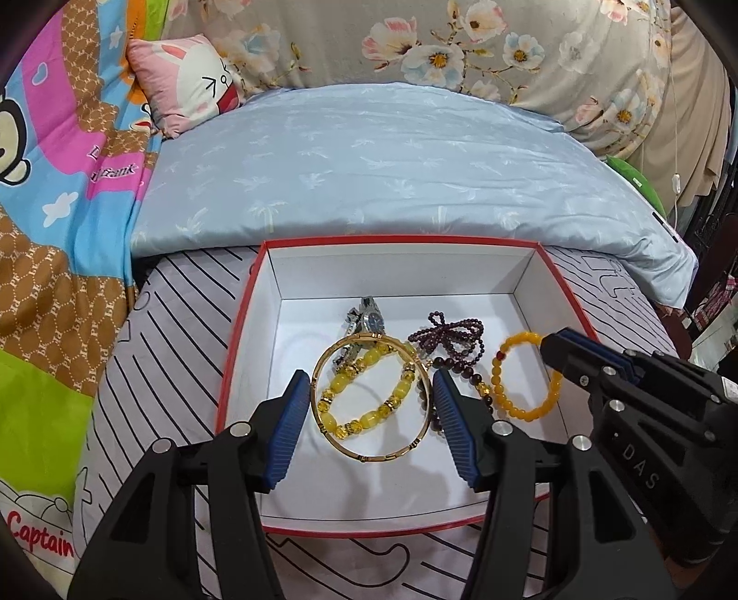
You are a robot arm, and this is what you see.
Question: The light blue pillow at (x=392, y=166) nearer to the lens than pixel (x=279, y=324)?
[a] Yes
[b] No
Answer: b

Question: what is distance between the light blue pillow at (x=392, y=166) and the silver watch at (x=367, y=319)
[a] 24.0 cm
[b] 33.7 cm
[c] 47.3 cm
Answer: a

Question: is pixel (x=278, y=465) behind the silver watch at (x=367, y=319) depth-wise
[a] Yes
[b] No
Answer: b

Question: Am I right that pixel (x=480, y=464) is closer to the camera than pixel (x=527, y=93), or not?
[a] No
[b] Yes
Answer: b

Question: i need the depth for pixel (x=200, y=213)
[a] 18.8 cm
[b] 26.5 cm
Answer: b

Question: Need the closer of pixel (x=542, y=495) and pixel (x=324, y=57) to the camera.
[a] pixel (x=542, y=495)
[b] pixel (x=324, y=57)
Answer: a

